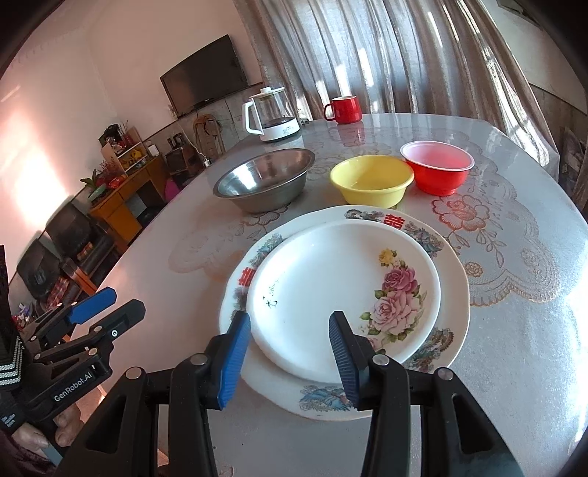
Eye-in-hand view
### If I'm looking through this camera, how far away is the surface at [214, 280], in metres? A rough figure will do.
approximately 0.27 m

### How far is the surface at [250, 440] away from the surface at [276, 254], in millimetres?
approximately 167 mm

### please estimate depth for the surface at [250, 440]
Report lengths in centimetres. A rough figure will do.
approximately 13 cm

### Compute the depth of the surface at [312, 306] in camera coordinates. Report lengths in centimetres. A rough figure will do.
approximately 19 cm

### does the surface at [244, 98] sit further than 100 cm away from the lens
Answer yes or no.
yes

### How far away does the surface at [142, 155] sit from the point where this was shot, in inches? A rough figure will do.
approximately 96 in

